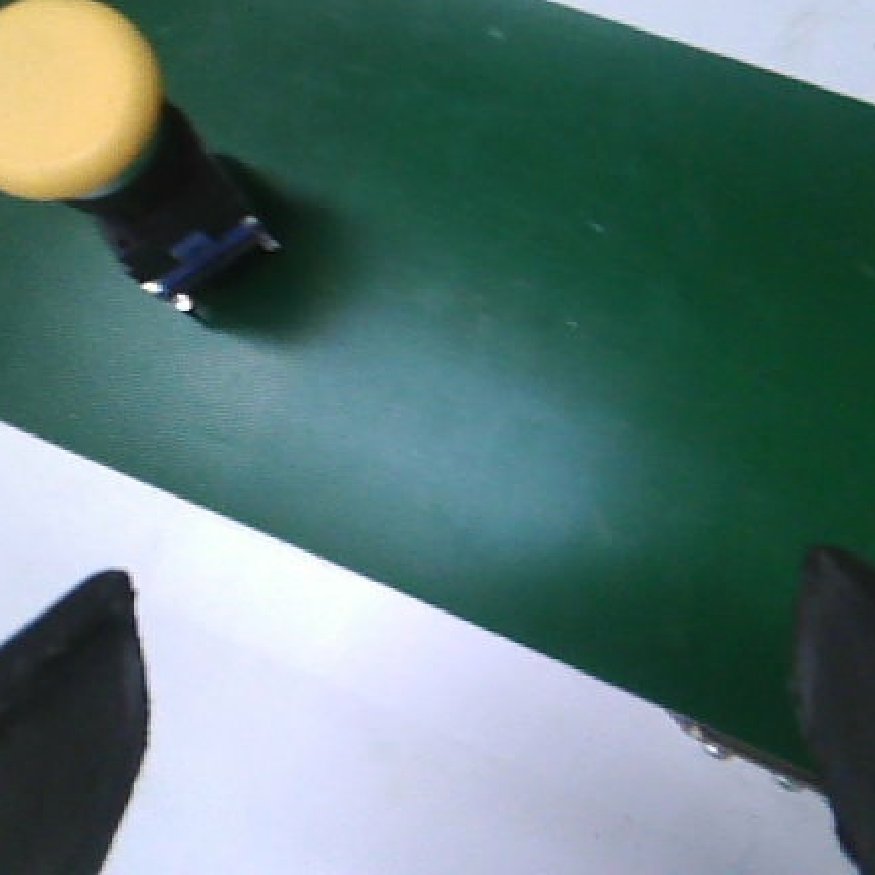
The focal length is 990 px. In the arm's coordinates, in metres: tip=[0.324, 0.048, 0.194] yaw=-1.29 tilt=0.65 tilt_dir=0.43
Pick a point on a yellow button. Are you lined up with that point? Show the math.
Yellow button: pixel (51, 82)
Where the gripper would land if lowered vertically: (531, 644)
Gap right in the picture: about -0.069 m
Gap up in the picture: about 0.091 m
Picture right, in the arm's axes = (cos(yaw), sin(yaw)) = (cos(-1.29), sin(-1.29)) = (0.277, -0.961)
Picture up, in the arm's axes = (-sin(yaw), cos(yaw)) = (0.961, 0.277)
Move = gap right * picture right + gap up * picture up = -0.069 * (0.277, -0.961) + 0.091 * (0.961, 0.277) = (0.068, 0.092) m
Target = tip + move = (0.324, 0.048) + (0.068, 0.092) = (0.392, 0.140) m
Length of the move = sqrt(0.068^2 + 0.092^2) = 0.114 m
Lined up (within 0.02 m)? 0.114 >= 0.02, so no
